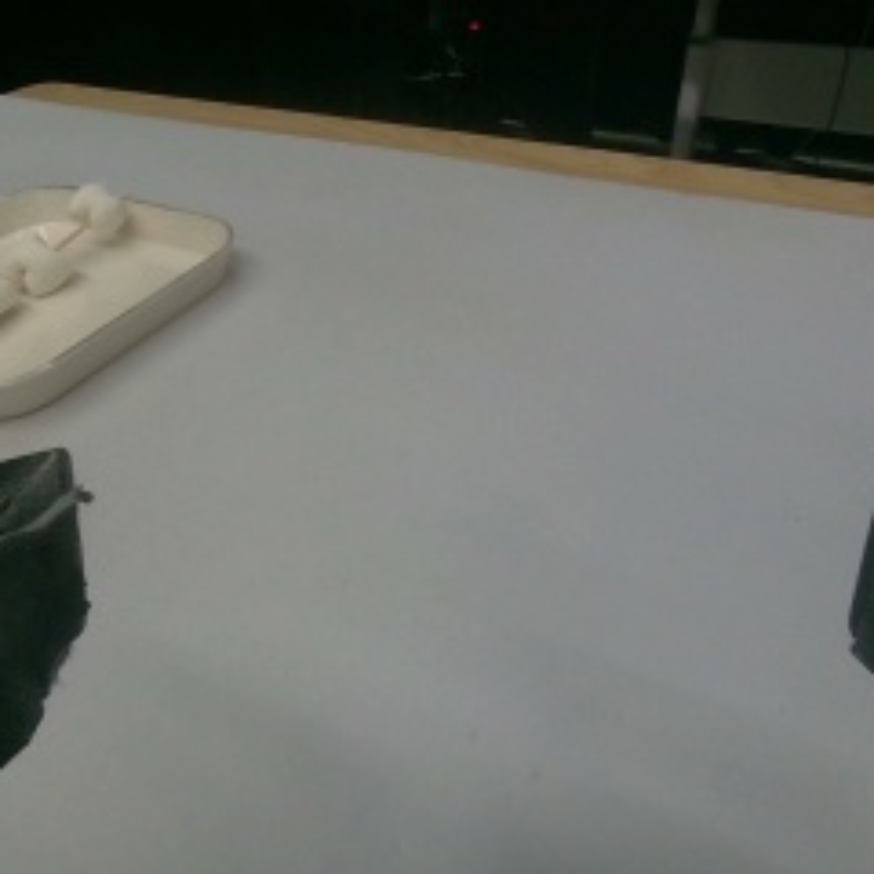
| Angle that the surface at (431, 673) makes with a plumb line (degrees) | 90 |
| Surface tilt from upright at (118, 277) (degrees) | 90 |
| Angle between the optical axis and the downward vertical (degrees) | 50 |
